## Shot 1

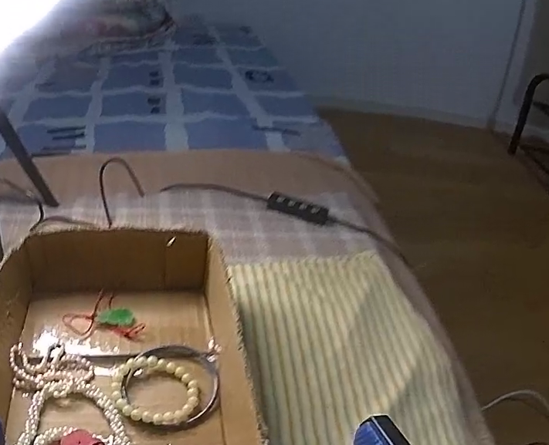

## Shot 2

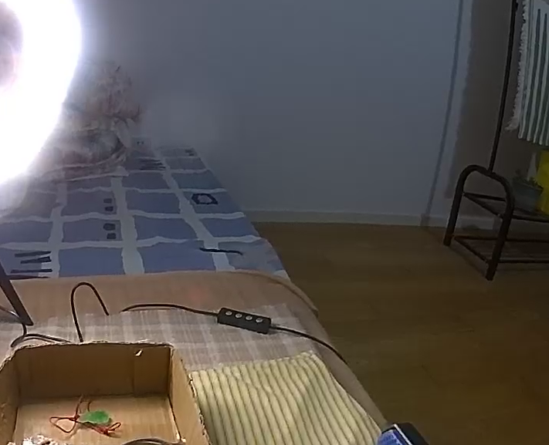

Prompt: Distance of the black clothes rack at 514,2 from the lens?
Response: Approximately 61.0 inches.

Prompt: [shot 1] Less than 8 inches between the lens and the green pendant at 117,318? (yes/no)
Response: No

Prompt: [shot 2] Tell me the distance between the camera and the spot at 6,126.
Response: 16.3 inches from the camera.

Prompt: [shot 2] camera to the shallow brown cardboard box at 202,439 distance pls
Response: I'd estimate 13.3 inches.

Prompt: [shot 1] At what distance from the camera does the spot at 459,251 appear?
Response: Roughly 45.9 inches from the viewpoint.

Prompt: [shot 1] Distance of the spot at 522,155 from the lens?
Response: Approximately 71.4 inches.

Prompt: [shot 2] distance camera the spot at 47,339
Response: About 20.1 inches from the camera.

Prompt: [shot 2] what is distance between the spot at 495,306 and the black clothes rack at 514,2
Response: The distance is about 45.1 inches.

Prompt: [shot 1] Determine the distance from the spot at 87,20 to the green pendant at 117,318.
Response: Straight line: 37.0 inches.

